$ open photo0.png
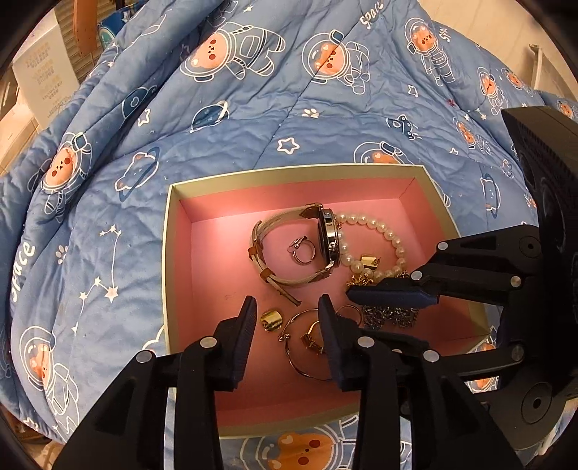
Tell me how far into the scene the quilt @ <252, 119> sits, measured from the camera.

8.9 inches

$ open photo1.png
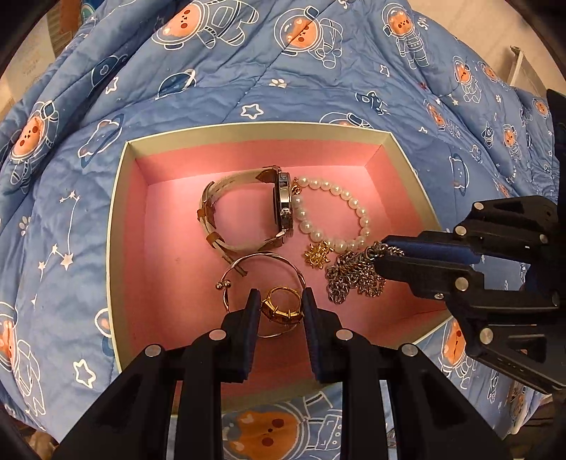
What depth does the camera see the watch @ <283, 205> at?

4.7 inches

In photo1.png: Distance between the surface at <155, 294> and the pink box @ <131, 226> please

1.8 inches

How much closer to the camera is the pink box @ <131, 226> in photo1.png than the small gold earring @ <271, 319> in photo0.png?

1.3 inches

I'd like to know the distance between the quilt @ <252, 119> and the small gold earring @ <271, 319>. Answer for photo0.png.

8.4 inches

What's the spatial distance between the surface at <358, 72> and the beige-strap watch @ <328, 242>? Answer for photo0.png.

10.2 inches

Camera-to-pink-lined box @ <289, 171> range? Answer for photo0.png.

5.7 inches

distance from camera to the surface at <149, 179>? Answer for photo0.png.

7.1 inches

